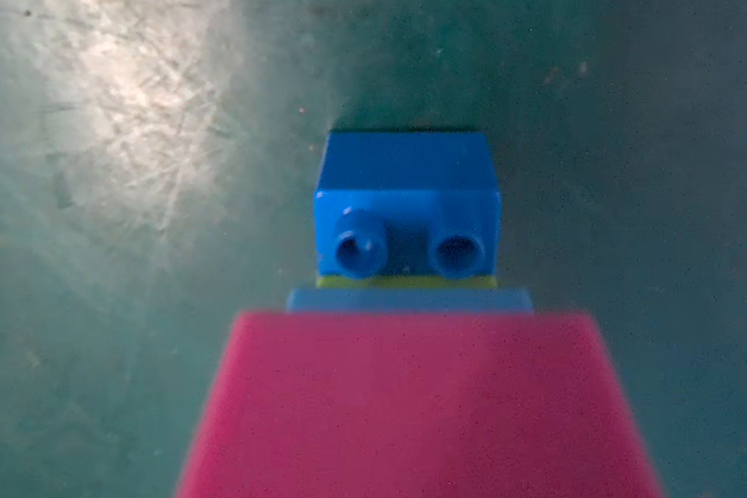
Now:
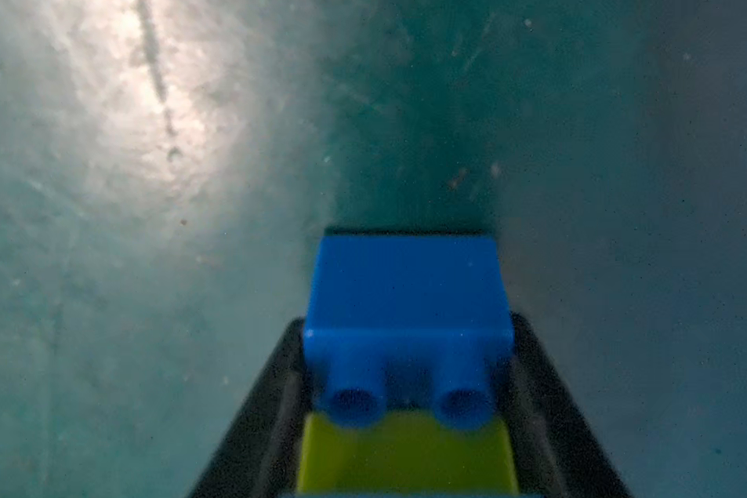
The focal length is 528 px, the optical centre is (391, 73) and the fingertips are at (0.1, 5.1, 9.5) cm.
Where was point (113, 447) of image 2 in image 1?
[200, 346]
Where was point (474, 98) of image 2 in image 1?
out of view
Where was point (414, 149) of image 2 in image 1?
[515, 45]
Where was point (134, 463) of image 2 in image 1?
[213, 363]
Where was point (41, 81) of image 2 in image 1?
out of view
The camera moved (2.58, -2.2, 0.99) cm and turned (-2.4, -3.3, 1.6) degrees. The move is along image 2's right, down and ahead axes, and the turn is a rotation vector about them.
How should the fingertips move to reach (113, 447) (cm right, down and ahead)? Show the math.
Match in image 1: (200, 346)
Lens distortion: small
Corrected for the turn = (200, 346) rotated by (2.4, 3.3, -1.6) degrees = (244, 318)
Parallax in x = 244 - 113 = 131 px
Pixels from centre = 244 - 391 = -147 px
Depth = (focal length * move right - pixels from centre * move ahead) / parallax = (528 * 2.58 - (-147) * 0.99) / 131 = (1362.24 - (-145.53)) / 131 = 1507.77 / 131 = 11.5 cm
Right of the camera: about -6.1 cm
Down from the camera: about 7.6 cm
From the fingertips = (right, down, depth) - fingertips = (-6.1, 7.6, 11.5) - (0.1, 5.1, 9.5) = (-6.2, 2.5, 2.0) cm
Between the fingers? no
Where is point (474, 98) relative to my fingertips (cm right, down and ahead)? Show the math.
Match in image 1: out of view, so can't triangulate
Estimated depth: about 8.7 cm
Right of the camera = (x - centre x) * depth / focal length = (474 - 391) * 8.7 / 528 = 1.4 cm
Down from the camera = (y - centre y) * depth / focal length = (98 - 73) * 8.7 / 528 = 0.4 cm
From the fingertips = (right, down, depth) - fingertips = (1.4, 0.4, 8.7) - (0.1, 5.1, 9.5) = (1.3, -4.7, -0.8) cm
Between the fingers? no
